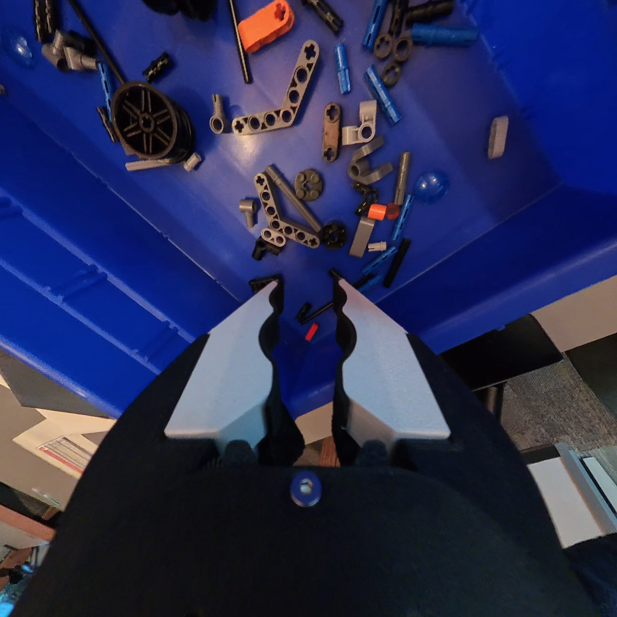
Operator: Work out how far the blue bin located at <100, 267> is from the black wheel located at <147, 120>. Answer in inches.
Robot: 3.1 in.
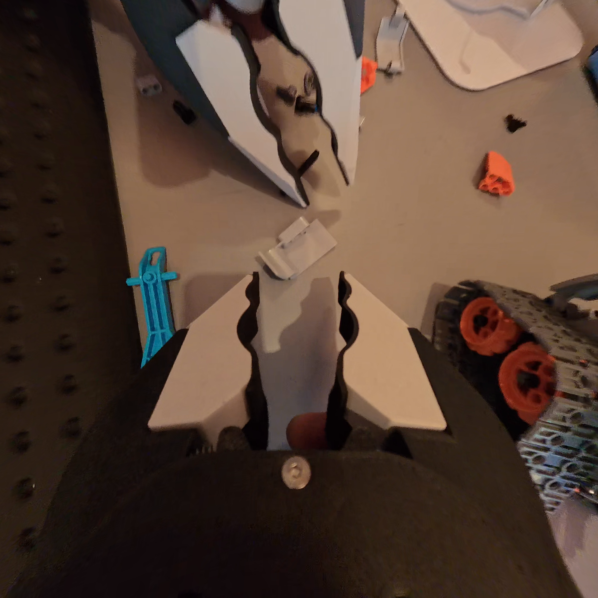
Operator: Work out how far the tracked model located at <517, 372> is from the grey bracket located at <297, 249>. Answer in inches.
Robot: 5.7 in.
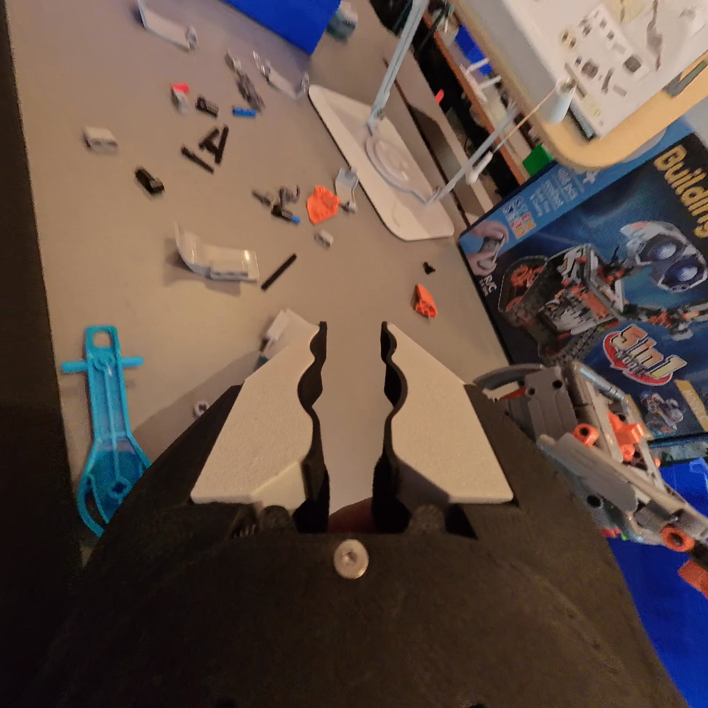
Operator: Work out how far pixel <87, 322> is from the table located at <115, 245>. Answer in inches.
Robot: 2.0 in.
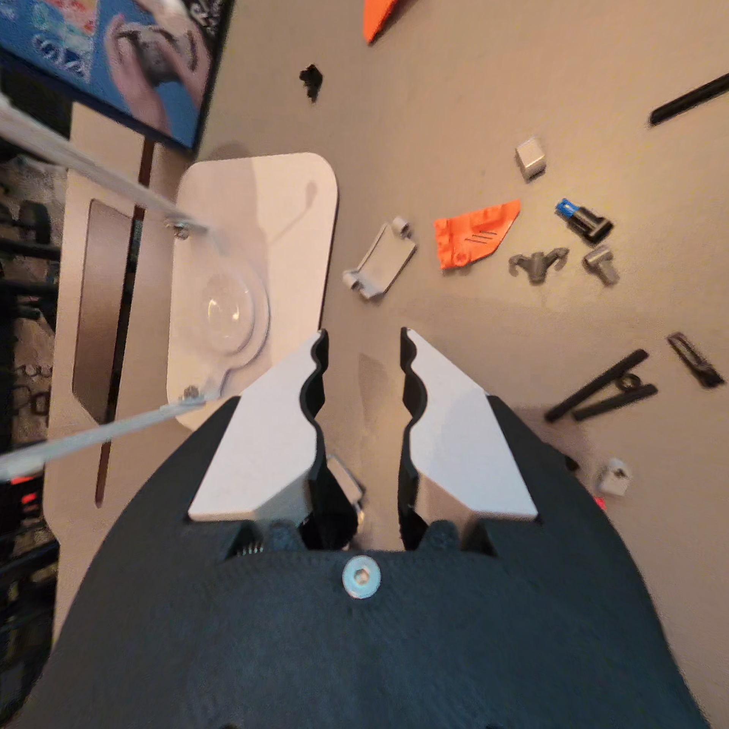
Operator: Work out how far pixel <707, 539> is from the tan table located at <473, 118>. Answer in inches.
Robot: 8.4 in.
